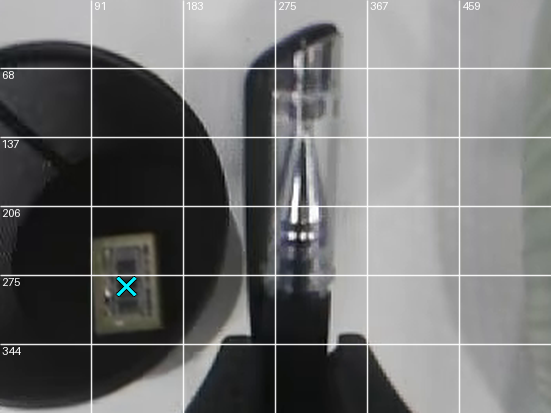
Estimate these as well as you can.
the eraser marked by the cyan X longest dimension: 3 cm
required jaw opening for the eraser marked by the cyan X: 2 cm
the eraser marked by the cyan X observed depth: 26 cm
